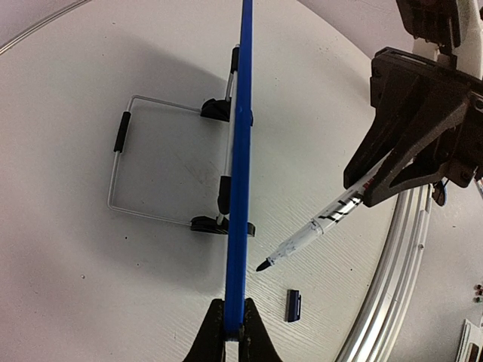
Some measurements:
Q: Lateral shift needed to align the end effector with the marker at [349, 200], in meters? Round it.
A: right by 0.06
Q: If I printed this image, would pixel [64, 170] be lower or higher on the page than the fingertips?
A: higher
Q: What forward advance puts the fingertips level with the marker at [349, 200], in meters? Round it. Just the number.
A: 0.04
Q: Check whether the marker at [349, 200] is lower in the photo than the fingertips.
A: no
